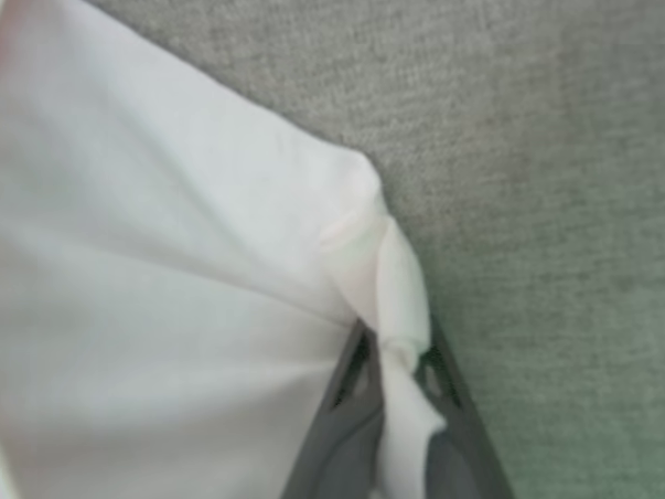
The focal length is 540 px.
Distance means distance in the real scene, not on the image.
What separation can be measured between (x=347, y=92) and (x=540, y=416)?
0.064 meters

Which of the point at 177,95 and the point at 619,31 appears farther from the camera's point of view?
the point at 177,95

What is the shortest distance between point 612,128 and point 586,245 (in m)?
0.018

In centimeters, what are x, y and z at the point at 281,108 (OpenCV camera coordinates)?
(-0.8, -2.4, 9.7)

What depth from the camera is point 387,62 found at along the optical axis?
9.0 cm

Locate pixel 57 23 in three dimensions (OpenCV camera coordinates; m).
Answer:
(-0.049, -0.041, 0.105)

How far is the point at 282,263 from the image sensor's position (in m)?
0.098

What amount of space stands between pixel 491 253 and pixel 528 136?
0.019 meters

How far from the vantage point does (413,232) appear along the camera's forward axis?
0.299ft

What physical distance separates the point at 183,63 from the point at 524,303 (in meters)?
0.073

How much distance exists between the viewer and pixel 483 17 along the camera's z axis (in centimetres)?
8.6

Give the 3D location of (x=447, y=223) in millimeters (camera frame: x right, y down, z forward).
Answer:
(19, -4, 89)

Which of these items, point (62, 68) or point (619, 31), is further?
point (62, 68)

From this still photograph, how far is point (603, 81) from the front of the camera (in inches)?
3.21

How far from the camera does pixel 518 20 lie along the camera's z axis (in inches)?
3.32

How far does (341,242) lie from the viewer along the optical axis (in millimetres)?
92

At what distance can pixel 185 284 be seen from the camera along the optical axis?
0.333ft

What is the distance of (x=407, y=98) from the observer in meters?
0.090

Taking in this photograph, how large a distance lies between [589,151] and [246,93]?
58 millimetres
